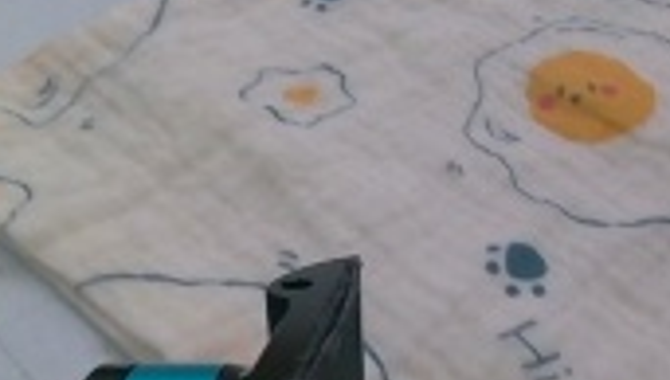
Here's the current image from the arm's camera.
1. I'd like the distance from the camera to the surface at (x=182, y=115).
I'd estimate 9.0 in.
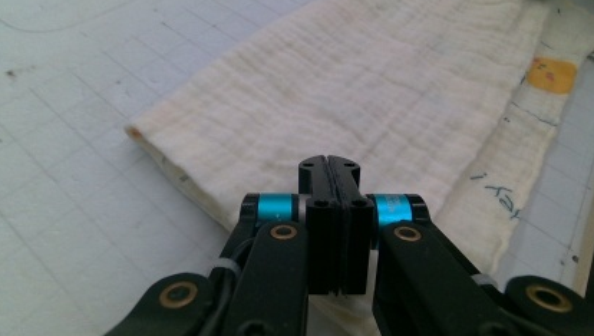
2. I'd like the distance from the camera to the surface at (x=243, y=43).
I'd estimate 7.3 in.
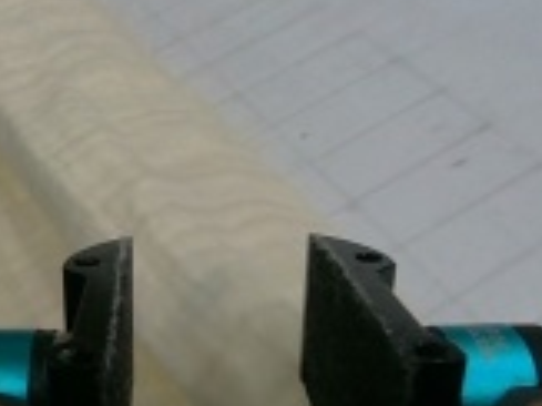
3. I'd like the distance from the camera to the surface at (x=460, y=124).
I'd estimate 8.8 in.
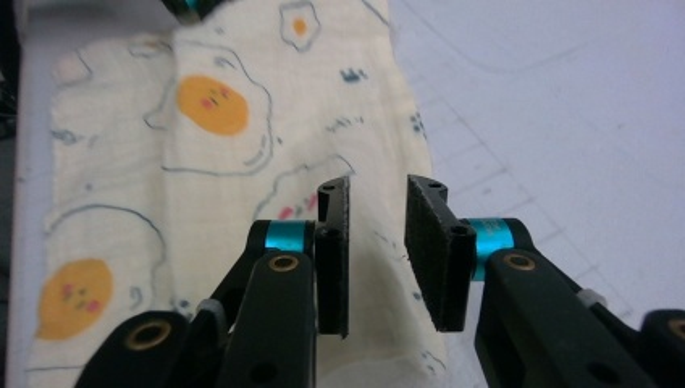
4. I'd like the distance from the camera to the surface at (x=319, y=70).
I'd estimate 8.3 in.
